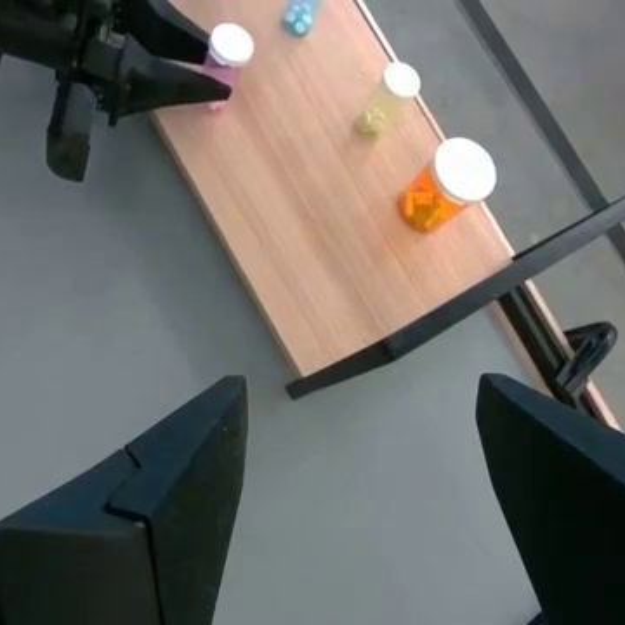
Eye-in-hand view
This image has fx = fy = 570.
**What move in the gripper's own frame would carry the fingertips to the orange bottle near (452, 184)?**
Shift 74 mm to the right, 4 mm up and 273 mm forward.

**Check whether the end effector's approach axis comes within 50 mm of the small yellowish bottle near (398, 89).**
nope

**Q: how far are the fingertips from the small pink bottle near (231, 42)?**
approx 316 mm

